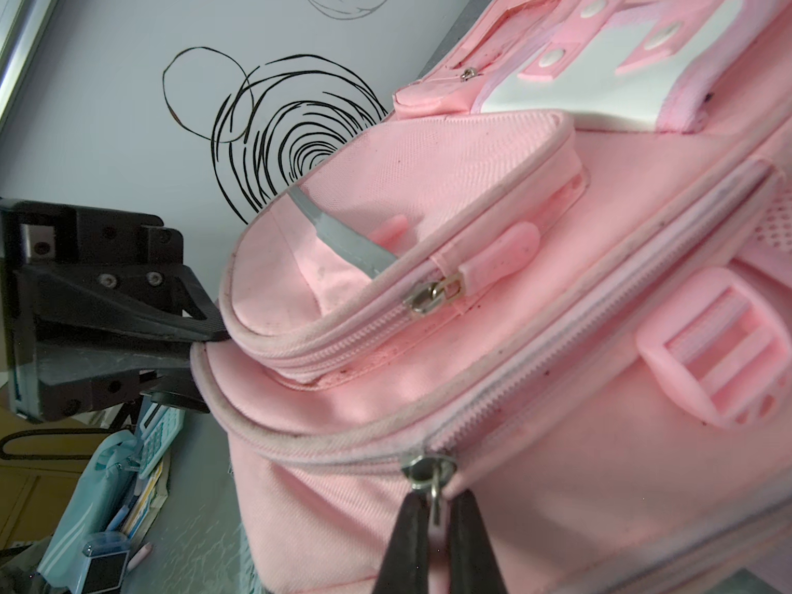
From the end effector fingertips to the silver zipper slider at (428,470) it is 1.6 centimeters.
